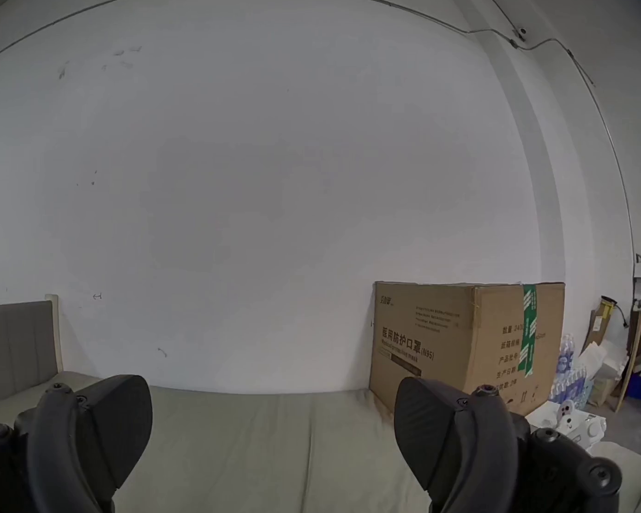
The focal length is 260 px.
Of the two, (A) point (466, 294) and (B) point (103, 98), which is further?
(B) point (103, 98)

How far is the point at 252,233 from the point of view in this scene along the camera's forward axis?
1.044 meters

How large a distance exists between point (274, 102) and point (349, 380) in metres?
1.340

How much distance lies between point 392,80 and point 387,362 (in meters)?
1.457

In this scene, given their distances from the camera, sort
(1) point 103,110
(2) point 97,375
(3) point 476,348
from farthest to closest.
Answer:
(1) point 103,110
(2) point 97,375
(3) point 476,348

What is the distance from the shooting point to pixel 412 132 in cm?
125.6

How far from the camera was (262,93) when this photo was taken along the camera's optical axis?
110.4cm

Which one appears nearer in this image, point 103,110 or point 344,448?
point 344,448

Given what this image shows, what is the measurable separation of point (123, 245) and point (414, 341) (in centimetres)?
121.4

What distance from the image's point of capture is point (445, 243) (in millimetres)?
1244

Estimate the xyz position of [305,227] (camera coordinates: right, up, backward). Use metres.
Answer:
(-0.063, 0.120, -1.095)

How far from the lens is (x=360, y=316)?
112.4cm

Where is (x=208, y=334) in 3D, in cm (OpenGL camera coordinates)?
(-45.2, -32.3, -97.1)

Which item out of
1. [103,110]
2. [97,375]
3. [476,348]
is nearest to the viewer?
[476,348]

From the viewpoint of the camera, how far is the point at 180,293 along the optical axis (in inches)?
37.69

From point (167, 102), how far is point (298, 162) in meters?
0.738

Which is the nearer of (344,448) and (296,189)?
(344,448)

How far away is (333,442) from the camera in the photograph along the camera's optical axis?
2.198ft

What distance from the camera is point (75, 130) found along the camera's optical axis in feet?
2.836

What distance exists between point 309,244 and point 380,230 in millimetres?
330

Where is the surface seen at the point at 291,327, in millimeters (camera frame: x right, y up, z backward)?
(-115, -292, -1052)

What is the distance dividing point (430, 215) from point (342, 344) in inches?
29.36

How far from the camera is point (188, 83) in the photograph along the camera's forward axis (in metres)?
1.026
